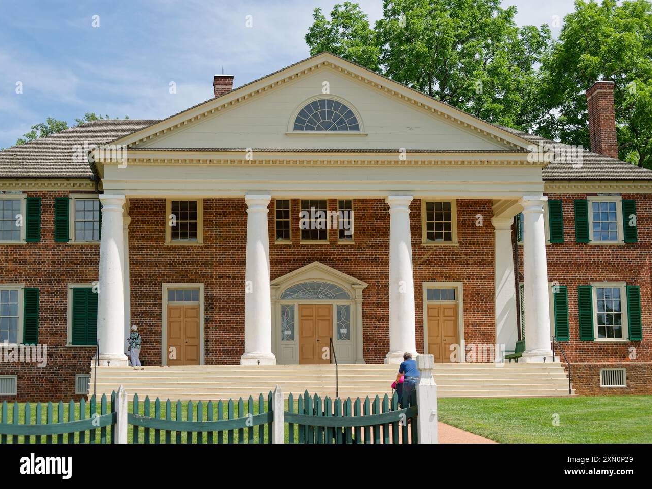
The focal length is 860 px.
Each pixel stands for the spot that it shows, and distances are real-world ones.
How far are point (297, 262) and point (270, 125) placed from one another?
18.3 ft

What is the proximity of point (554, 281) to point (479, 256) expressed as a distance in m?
2.85

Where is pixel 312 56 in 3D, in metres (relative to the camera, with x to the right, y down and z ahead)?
(-0.41, -5.94, 27.03)

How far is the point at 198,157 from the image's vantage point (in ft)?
86.8

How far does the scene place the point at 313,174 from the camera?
26860mm

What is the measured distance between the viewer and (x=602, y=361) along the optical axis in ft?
100

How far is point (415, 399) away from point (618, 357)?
21493 millimetres

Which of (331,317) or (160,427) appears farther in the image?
(331,317)

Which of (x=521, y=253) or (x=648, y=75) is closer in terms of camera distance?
(x=521, y=253)

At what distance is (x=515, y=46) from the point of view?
156 feet

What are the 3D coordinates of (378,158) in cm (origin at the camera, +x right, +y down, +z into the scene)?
(165, -270, 2689)

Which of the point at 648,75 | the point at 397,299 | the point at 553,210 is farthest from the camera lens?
the point at 648,75

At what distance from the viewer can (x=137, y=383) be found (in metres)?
24.0

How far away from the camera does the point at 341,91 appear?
2758 cm

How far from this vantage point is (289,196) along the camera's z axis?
88.5 feet

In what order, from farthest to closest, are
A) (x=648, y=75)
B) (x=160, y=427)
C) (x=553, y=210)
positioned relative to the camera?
(x=648, y=75), (x=553, y=210), (x=160, y=427)

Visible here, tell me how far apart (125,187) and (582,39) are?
2642 cm

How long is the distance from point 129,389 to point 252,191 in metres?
7.08

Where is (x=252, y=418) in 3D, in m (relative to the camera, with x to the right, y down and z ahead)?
(-0.91, 2.16, 10.66)

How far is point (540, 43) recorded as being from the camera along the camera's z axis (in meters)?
47.8

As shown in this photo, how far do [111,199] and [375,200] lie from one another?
31.4 ft

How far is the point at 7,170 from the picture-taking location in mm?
29804
